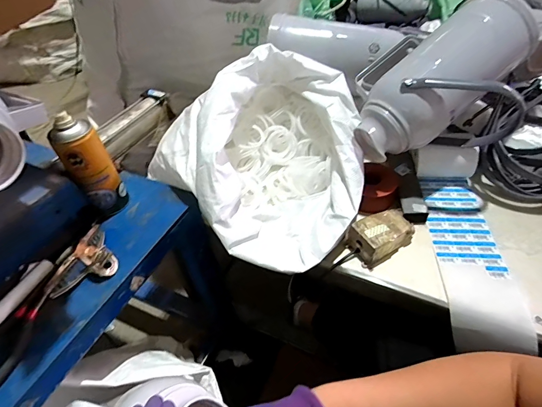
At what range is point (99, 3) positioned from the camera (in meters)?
0.82

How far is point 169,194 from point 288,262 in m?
0.26

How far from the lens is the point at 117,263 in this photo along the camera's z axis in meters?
0.55

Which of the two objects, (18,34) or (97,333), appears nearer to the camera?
(97,333)

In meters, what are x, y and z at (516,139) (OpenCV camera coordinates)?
(0.512, -0.132, 0.693)

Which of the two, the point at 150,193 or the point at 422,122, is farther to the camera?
the point at 150,193

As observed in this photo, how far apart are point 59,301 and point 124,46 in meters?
0.64

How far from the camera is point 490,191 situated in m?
0.67

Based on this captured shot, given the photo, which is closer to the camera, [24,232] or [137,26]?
[24,232]

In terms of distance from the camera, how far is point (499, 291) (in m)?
0.52

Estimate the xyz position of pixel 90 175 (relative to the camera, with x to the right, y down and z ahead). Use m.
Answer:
(-0.284, -0.045, 0.563)

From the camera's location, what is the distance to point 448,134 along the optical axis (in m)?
0.75

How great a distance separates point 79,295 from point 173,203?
204mm

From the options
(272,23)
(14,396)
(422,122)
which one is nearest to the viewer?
(14,396)

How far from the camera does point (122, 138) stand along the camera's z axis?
696 millimetres

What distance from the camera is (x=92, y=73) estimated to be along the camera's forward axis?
40.11 inches

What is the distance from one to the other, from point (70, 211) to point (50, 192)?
0.142 ft

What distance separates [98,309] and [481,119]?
0.83m

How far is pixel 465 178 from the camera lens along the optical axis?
69.3 centimetres

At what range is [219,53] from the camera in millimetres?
894

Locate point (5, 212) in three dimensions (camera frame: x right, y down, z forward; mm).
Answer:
(-362, 12, 494)

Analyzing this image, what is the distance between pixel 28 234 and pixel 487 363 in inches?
23.82

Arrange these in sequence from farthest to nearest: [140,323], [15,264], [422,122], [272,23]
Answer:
[140,323]
[272,23]
[422,122]
[15,264]
